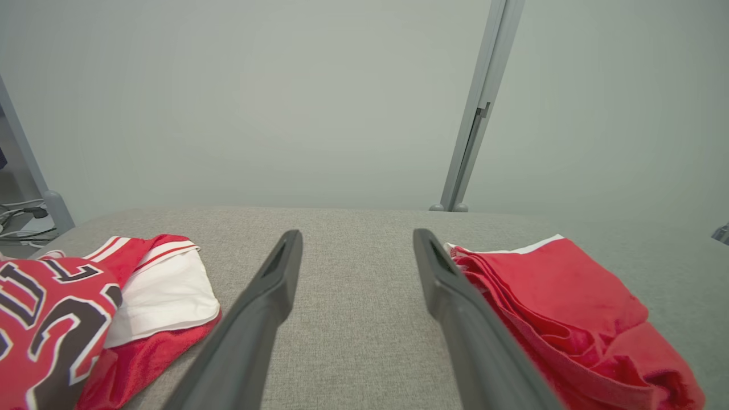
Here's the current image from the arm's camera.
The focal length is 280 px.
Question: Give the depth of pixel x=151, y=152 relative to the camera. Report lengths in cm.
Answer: 61.0 centimeters.

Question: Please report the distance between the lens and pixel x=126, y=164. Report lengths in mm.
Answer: 616 millimeters.

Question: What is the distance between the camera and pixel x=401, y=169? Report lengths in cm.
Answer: 69.5 centimeters.

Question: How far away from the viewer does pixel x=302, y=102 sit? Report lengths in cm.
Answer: 59.6 centimeters.

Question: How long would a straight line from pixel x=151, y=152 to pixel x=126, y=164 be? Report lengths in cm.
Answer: 7.0 centimeters.

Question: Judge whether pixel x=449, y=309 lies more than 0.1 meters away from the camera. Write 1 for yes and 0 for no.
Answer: 0

